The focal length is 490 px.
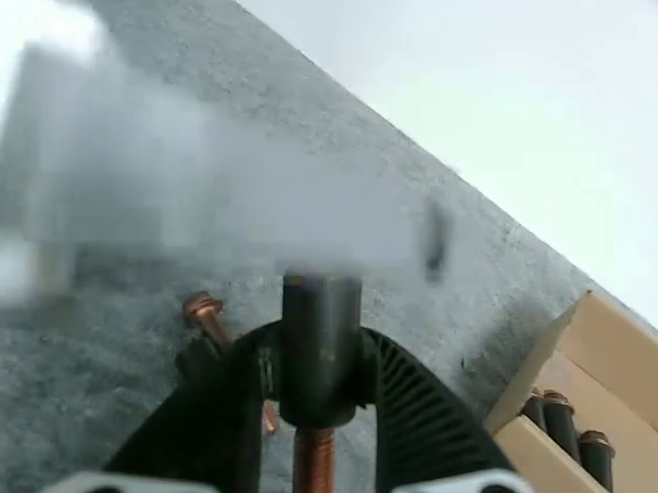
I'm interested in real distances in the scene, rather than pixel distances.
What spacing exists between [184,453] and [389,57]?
1.548ft

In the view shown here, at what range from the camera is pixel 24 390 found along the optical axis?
18.8 centimetres

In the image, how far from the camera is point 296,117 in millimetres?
431

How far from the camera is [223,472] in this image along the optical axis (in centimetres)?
7.9

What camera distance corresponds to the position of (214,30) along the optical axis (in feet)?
1.62

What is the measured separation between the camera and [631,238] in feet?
1.33

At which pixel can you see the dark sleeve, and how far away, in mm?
[319,328], 111 mm

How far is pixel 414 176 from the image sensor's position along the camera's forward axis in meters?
0.44

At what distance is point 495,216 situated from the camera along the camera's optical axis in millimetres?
445

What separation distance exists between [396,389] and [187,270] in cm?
18.2

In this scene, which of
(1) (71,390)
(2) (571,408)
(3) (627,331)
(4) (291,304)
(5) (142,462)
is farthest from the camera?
(3) (627,331)

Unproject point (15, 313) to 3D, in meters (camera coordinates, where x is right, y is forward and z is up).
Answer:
(-0.129, 0.208, -0.028)

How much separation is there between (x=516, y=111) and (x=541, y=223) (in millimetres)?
104

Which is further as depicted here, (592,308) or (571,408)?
(592,308)

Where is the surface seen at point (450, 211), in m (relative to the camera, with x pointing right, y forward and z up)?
(0.104, 0.418, 0.030)

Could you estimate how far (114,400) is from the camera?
0.650 feet

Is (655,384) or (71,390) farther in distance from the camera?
(655,384)

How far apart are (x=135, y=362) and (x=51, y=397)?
3.3 centimetres

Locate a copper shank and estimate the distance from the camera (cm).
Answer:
[314, 463], 11.3 cm
